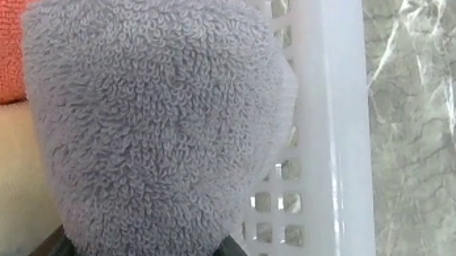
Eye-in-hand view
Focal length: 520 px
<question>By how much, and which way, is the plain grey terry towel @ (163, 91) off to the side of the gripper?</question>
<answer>Around 0.005 metres to the right.</answer>
